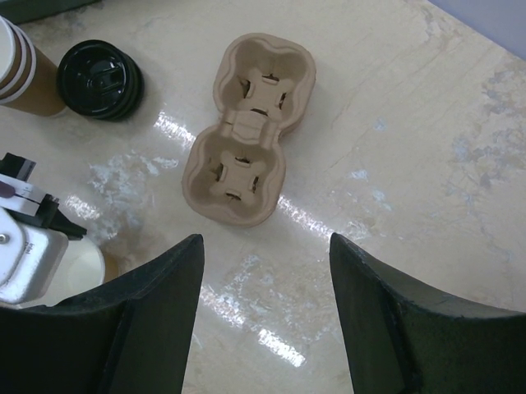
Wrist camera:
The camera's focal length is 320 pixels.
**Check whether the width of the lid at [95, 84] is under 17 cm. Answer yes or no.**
Yes.

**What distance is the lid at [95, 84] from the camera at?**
38.9 cm.

